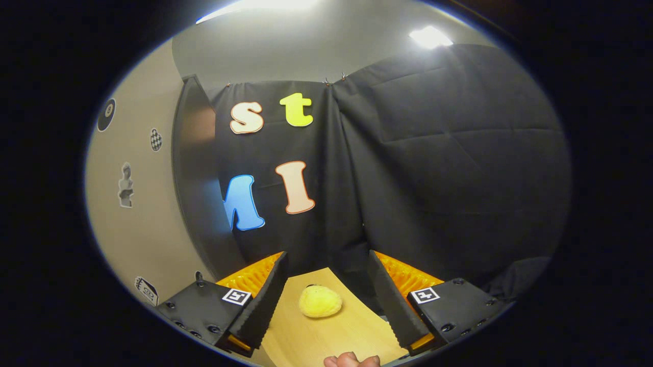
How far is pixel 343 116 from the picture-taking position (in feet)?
2.925

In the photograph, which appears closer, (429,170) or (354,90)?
(429,170)

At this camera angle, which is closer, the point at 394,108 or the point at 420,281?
the point at 420,281

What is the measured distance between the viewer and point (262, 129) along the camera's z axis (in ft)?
2.552

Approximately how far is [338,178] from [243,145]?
553 mm

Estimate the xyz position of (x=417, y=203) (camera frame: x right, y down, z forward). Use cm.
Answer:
(38.9, 7.9, 62.3)

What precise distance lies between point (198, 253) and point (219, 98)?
2.914ft

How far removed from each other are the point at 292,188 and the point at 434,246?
0.777 m

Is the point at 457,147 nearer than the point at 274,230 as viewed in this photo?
Yes

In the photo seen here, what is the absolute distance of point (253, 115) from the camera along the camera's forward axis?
0.744m

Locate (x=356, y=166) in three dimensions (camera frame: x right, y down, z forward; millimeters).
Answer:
(151, -123, 822)

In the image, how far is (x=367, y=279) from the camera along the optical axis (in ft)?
2.882

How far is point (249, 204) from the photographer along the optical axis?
28.09 inches

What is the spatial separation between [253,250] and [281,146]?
0.647 meters

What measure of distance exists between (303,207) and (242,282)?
78.7 centimetres

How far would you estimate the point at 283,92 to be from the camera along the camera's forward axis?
83.7 cm

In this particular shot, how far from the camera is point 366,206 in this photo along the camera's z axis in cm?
81.2

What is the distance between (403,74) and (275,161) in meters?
0.846

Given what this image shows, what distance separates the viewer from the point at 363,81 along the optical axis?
732mm

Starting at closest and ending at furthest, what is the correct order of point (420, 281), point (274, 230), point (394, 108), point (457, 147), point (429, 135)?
1. point (420, 281)
2. point (457, 147)
3. point (429, 135)
4. point (394, 108)
5. point (274, 230)

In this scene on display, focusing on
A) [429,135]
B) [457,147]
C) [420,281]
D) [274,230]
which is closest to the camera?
[420,281]

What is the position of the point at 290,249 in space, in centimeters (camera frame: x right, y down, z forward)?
(-20.1, 38.5, 81.3)

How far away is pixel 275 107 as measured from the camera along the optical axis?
2.669 ft
